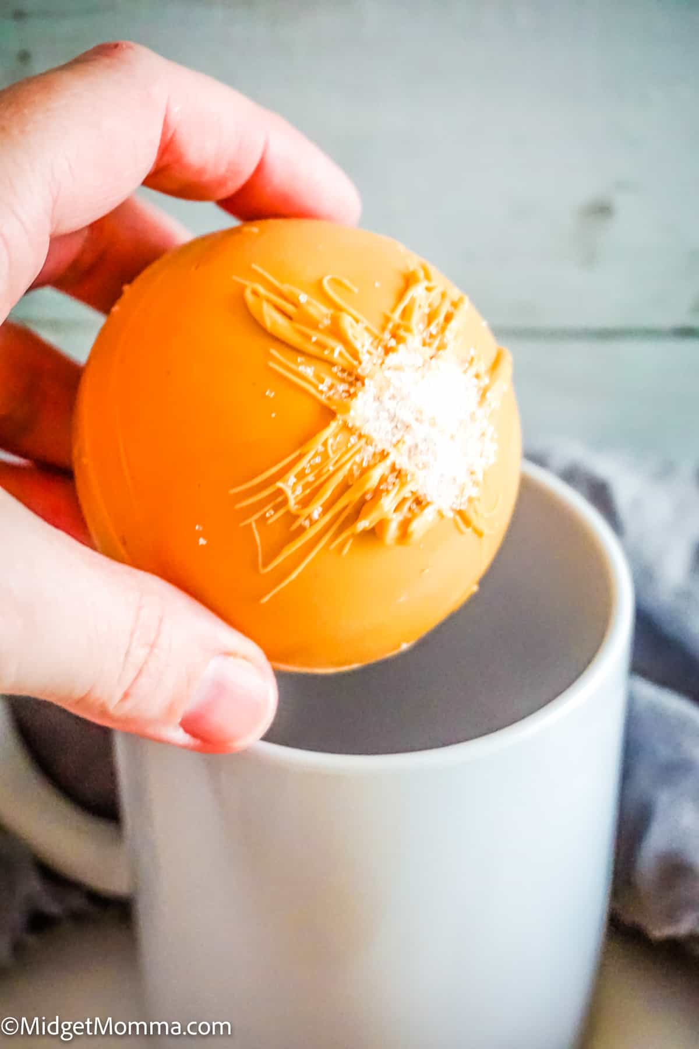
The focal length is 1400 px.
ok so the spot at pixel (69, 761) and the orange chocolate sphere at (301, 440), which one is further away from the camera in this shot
The spot at pixel (69, 761) is deeper.
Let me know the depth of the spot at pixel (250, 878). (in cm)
21.2 cm from the camera.
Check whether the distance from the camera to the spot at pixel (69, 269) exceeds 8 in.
Yes
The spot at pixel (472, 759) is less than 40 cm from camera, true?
Yes
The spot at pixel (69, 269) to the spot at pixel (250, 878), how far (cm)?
Looks like 13.9 cm.
